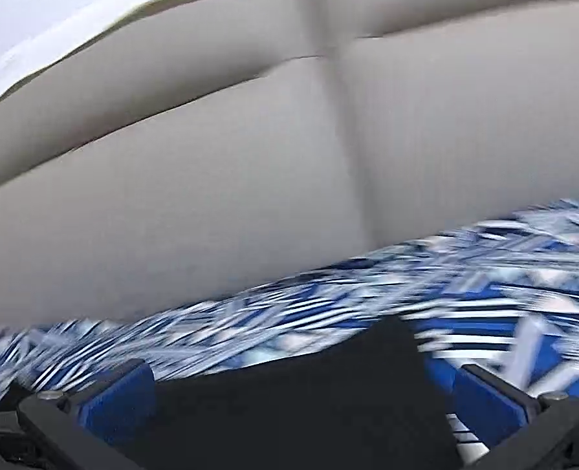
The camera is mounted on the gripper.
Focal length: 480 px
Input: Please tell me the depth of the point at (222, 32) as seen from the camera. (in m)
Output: 0.569 m.
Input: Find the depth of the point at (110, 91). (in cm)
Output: 59.5 cm.
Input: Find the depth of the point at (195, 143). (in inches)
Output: 22.1 in.
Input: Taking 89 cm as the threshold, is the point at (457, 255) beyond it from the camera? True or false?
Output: False.
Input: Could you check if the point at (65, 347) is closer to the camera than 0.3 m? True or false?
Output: False.
